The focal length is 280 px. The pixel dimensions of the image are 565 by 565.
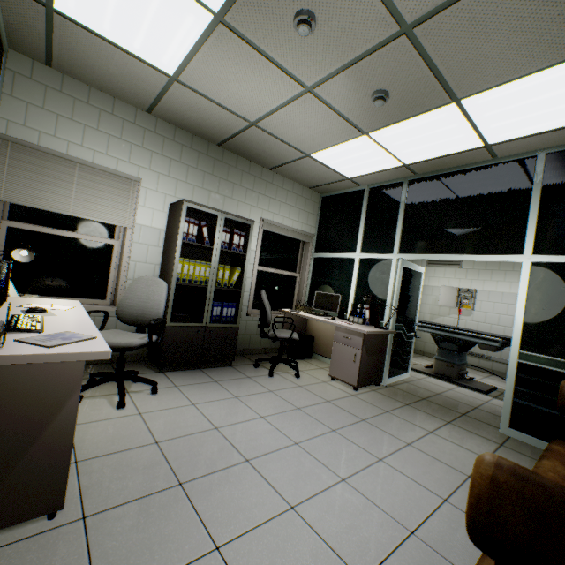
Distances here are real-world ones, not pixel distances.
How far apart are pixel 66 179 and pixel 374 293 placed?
4.46 meters

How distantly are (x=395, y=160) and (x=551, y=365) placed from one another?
10.0 feet

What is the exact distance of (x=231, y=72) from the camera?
2.74m

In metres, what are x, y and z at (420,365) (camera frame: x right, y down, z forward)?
(2.90, 1.75, 5.93)

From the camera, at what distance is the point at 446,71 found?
2.36m

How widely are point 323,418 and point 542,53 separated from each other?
3.57 metres

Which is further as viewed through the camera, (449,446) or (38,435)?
(449,446)

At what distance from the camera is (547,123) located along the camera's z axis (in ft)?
9.22

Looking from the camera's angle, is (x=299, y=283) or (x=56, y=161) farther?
(x=299, y=283)

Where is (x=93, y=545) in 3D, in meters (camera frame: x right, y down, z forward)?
(-0.88, 1.23, 1.32)

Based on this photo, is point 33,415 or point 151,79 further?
point 151,79

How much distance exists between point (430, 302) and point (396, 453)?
19.1 ft

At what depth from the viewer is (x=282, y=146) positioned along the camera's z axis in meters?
4.07

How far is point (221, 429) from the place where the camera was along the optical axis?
2467mm

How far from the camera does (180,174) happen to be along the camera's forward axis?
13.3 ft

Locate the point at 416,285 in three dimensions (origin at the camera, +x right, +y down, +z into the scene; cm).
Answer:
(233, 5, 492)

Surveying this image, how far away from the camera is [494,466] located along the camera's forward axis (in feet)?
2.37

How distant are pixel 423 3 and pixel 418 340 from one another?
717cm

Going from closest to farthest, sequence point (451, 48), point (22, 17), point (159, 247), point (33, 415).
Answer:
point (33, 415) < point (451, 48) < point (22, 17) < point (159, 247)

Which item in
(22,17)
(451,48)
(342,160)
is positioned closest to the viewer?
(451,48)

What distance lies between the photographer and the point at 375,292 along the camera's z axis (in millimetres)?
4680

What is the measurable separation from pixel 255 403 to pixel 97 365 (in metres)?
2.08

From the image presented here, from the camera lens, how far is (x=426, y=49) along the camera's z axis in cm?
219
